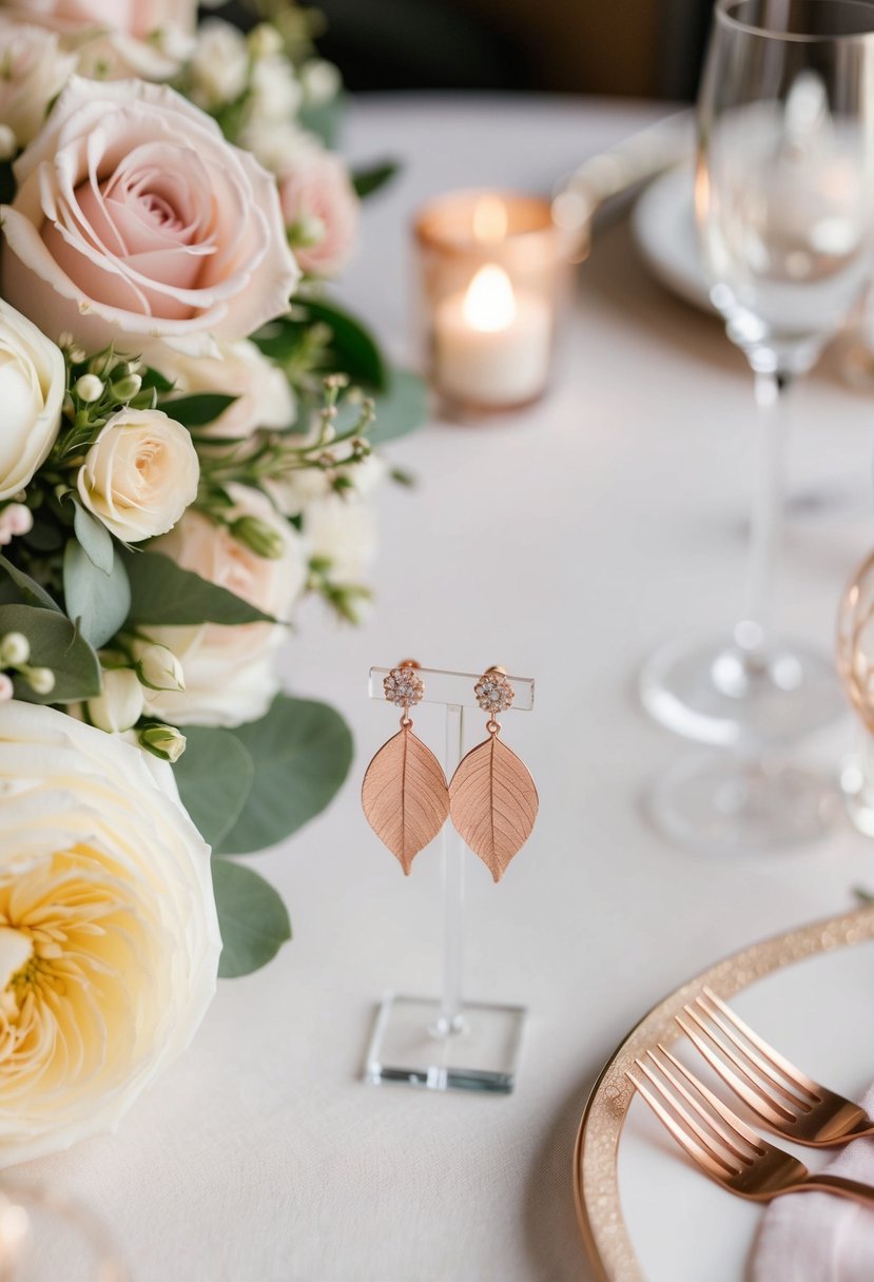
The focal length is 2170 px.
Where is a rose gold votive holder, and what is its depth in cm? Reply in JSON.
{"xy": [491, 297], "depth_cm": 81.5}
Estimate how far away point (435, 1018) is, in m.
0.532
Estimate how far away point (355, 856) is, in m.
0.589
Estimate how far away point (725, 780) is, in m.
0.621
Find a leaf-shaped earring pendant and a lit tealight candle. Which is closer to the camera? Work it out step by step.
Leaf-shaped earring pendant: at (492, 787), depth ≈ 47.8 cm
Lit tealight candle: at (492, 342), depth ≈ 80.0 cm
Comparison: 47.8 < 80.0
Closer to the camera: leaf-shaped earring pendant
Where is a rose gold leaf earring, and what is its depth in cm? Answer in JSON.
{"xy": [405, 777], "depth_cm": 48.3}
